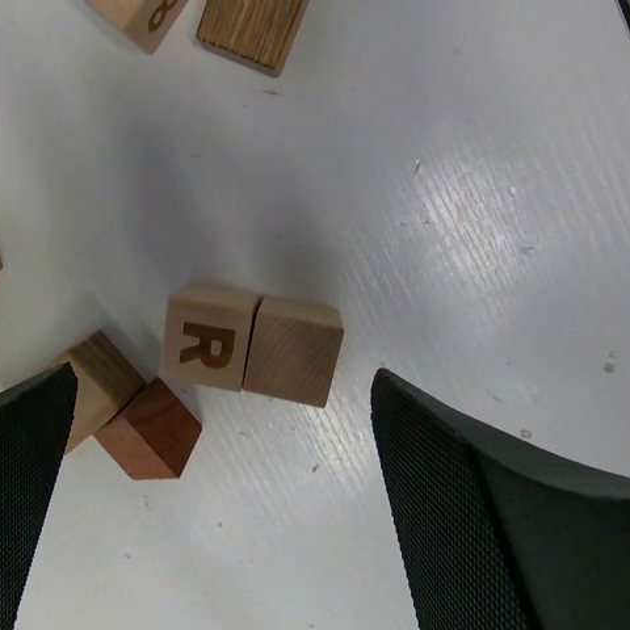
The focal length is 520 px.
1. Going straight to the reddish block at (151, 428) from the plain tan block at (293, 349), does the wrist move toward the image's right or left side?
left
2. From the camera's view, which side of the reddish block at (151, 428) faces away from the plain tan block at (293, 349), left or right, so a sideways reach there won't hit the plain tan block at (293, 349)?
left
